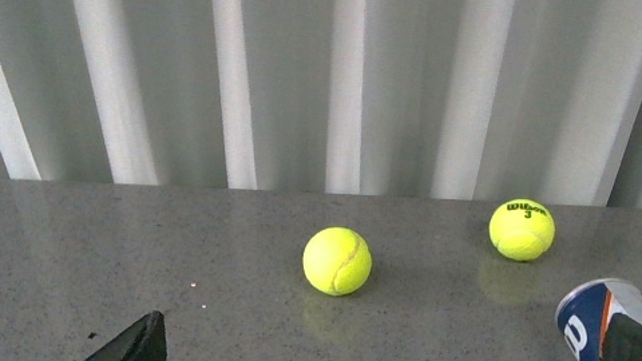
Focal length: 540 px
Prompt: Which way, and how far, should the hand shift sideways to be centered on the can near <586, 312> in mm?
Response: 181 to the right

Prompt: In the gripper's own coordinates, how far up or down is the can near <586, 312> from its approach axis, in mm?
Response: 185 down

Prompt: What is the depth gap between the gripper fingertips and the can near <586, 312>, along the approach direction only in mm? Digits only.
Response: 230

